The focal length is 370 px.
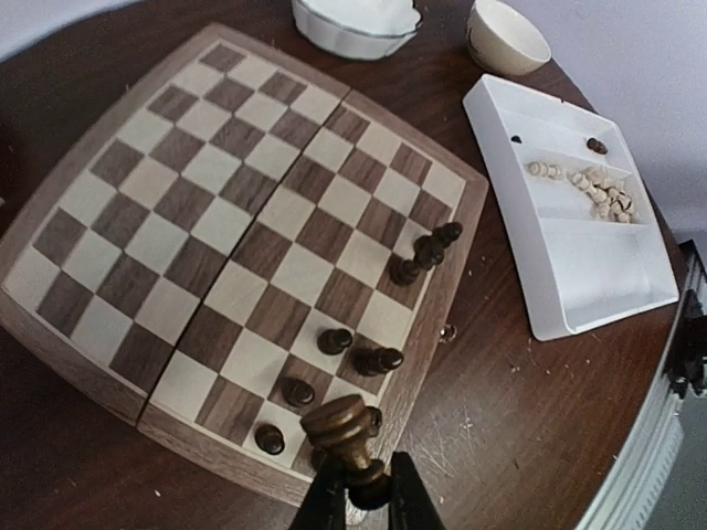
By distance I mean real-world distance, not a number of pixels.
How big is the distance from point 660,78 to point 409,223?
0.57 meters

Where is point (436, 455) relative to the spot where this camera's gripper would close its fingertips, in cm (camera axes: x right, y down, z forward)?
(5.2, 7.7, 15.2)

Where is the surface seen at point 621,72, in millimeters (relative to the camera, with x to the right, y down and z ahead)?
(447, -353, 473)

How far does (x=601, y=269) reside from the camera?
366 millimetres

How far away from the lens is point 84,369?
16.2cm

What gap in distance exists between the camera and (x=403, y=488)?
0.234 ft

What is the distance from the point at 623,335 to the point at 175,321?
446mm

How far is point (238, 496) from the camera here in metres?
0.19

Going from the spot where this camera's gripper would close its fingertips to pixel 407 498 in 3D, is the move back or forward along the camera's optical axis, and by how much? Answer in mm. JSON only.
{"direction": "back", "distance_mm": 26}

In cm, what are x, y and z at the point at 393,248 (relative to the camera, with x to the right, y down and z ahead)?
(2.0, -1.8, 25.2)

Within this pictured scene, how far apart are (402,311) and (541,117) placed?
337 millimetres

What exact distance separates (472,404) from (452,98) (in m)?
0.30

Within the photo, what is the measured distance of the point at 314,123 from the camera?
259 millimetres

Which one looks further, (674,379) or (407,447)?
(674,379)

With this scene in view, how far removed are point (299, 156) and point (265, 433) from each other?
179 mm

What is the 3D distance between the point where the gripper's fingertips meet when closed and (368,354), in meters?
0.12

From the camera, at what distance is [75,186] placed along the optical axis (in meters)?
0.19

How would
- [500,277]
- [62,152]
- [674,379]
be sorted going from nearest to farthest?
[62,152], [500,277], [674,379]

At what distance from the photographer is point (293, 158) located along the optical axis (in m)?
0.24

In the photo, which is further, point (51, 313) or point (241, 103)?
point (241, 103)

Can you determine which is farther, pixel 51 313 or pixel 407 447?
pixel 407 447

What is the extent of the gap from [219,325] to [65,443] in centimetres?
13.3

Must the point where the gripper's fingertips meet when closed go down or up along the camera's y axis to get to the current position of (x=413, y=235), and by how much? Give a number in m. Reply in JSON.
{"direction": "up", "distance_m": 0.081}

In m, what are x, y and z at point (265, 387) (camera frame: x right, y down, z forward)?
(-0.055, 0.062, 0.197)

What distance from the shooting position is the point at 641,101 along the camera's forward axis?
18.61 inches

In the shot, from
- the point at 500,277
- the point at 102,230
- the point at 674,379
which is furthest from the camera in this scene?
the point at 674,379

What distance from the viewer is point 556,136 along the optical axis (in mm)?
411
